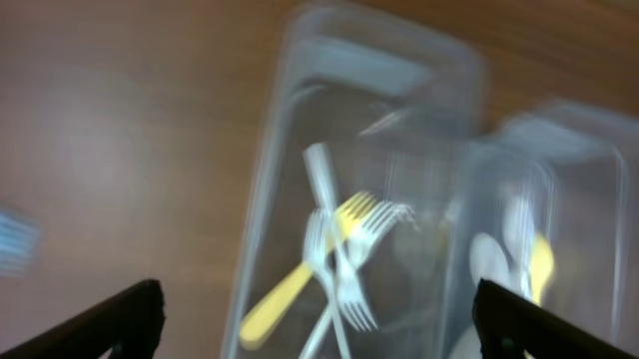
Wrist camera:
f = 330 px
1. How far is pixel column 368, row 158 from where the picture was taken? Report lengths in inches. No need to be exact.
approx. 12 in
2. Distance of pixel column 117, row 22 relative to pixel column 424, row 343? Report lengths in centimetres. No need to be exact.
approx. 39 cm
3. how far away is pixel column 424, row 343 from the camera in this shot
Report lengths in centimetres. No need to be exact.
approx. 30 cm
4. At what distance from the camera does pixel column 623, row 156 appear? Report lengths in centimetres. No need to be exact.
approx. 36 cm
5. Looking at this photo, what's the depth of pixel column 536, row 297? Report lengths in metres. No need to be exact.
approx. 0.32 m
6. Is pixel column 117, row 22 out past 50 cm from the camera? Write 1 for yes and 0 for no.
0
